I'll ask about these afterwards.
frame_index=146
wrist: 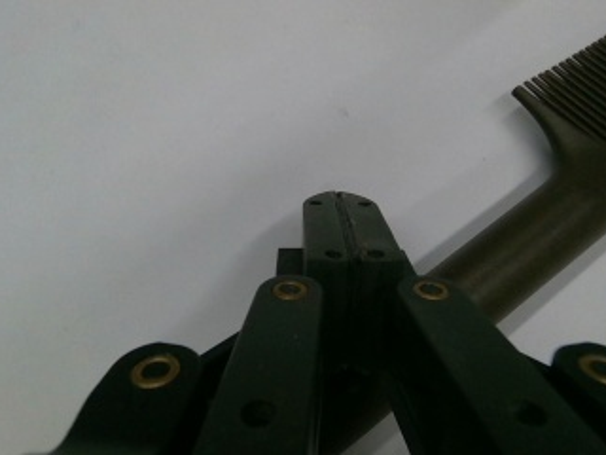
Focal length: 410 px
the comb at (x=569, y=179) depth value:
9.5 centimeters
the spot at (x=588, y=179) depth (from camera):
9.4 centimeters
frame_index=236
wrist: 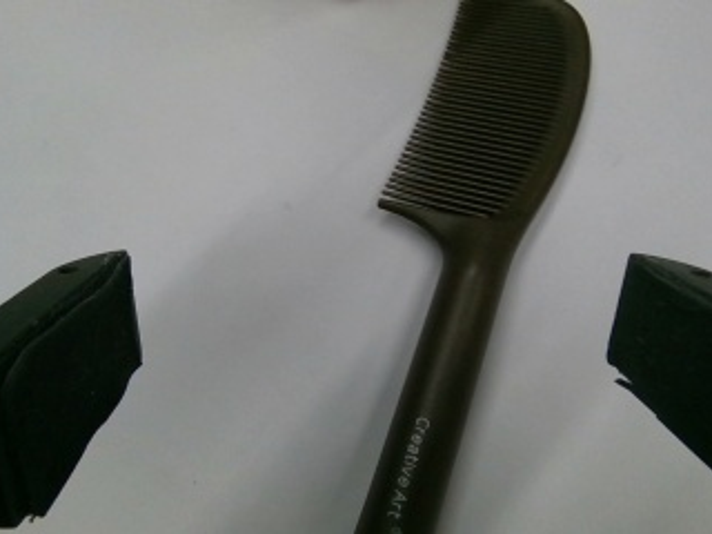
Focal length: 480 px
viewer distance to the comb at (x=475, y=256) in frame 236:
14.5 centimeters
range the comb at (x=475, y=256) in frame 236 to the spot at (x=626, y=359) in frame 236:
6.1 centimeters
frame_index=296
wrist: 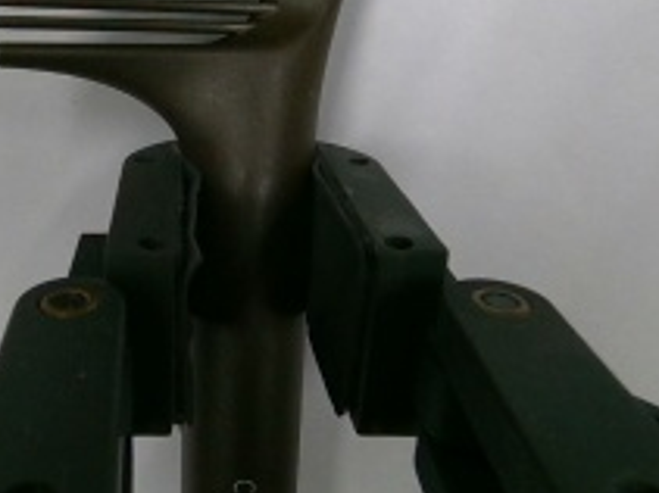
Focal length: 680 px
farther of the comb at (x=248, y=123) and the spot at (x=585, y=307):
the spot at (x=585, y=307)
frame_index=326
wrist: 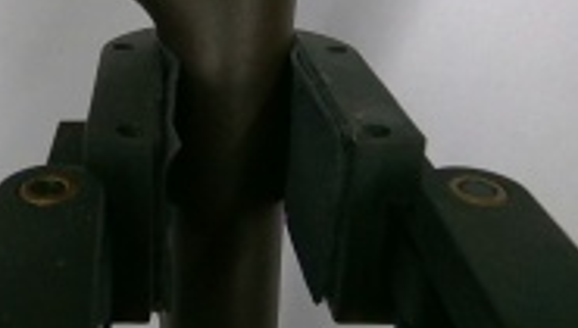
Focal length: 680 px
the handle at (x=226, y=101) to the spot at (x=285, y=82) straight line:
1.0 centimeters
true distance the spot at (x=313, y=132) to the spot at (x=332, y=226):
1.3 centimeters
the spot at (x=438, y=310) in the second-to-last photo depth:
7.9 centimeters
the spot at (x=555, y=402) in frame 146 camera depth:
4.8 centimeters
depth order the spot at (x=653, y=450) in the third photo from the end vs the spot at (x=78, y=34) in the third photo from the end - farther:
the spot at (x=78, y=34) in the third photo from the end
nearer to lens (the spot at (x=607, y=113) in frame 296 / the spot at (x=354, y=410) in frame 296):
the spot at (x=354, y=410) in frame 296
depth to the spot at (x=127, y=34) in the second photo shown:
20.0 centimeters
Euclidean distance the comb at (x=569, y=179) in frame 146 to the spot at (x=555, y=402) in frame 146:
6.5 centimeters
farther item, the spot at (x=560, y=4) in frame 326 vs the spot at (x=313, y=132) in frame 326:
the spot at (x=560, y=4) in frame 326
